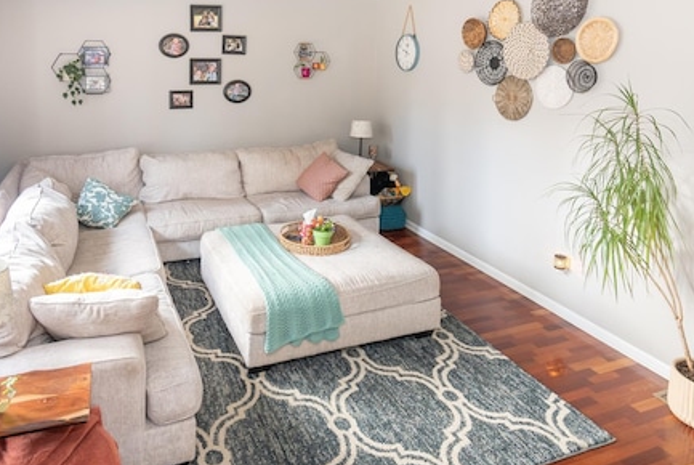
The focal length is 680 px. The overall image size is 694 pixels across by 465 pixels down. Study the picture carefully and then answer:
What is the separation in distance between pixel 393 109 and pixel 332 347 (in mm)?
3379

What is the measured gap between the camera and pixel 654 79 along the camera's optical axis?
11.9 ft

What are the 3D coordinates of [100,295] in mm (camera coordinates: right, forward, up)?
(-1050, 2988, -271)

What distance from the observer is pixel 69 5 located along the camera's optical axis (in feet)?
19.5

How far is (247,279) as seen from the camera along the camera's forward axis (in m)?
4.11

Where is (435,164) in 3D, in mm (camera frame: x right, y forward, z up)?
(806, 6098, 620)

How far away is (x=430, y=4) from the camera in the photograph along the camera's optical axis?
5871 mm

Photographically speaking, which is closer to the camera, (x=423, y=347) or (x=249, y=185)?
(x=423, y=347)

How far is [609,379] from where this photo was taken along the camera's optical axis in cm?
373

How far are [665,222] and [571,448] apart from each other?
1.33 meters

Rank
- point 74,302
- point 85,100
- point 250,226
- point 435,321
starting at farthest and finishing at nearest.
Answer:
point 85,100
point 250,226
point 435,321
point 74,302

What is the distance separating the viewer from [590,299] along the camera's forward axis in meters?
4.29

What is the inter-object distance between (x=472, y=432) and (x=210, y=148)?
4319mm

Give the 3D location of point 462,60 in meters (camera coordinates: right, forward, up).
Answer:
(0.94, 5.42, 1.40)

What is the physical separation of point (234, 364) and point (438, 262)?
2343 millimetres

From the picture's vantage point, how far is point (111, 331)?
294 centimetres

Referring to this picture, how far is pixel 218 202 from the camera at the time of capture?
238 inches

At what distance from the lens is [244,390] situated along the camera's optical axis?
3687 mm

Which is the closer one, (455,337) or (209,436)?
(209,436)

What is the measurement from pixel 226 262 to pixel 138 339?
153 centimetres

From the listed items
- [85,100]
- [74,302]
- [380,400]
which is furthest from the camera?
[85,100]

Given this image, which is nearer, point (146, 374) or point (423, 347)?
point (146, 374)

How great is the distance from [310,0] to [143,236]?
300 cm
